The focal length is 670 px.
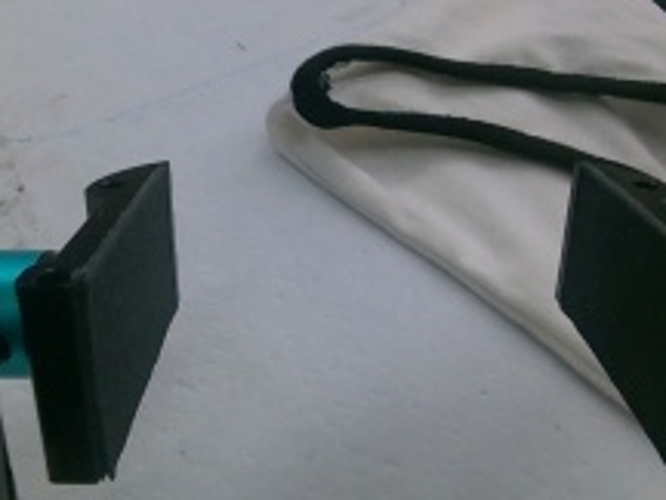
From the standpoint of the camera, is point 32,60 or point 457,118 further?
point 32,60

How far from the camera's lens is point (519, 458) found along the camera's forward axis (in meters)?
0.129

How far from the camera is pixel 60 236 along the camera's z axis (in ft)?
0.528

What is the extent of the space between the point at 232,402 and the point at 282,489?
2.0cm

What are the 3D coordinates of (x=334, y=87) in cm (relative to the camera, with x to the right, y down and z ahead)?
(0.0, -4.9, 20.0)

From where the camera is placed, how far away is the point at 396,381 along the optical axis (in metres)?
0.139

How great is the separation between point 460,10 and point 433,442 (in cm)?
15.4

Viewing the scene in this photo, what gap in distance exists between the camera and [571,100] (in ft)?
0.660

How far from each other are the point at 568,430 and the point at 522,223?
2.18 inches

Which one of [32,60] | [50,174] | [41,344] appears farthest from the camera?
[32,60]

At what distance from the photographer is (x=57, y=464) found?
2.98 inches

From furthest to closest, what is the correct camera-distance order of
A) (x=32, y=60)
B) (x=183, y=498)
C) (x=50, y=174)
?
(x=32, y=60)
(x=50, y=174)
(x=183, y=498)

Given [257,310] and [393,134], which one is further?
[393,134]

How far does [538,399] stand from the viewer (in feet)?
0.452

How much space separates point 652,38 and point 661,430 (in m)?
0.168

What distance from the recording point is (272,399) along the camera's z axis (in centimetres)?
13.5

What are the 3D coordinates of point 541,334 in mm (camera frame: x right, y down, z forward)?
(45, 18, 148)

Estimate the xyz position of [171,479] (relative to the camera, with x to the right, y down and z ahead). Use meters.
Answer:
(-0.030, 0.042, 0.124)

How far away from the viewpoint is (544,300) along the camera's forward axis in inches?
6.04

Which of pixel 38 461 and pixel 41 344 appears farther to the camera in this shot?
pixel 38 461

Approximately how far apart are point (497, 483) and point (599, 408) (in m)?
0.028

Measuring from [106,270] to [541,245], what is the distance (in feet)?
0.386

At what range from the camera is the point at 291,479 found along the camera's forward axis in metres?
0.125
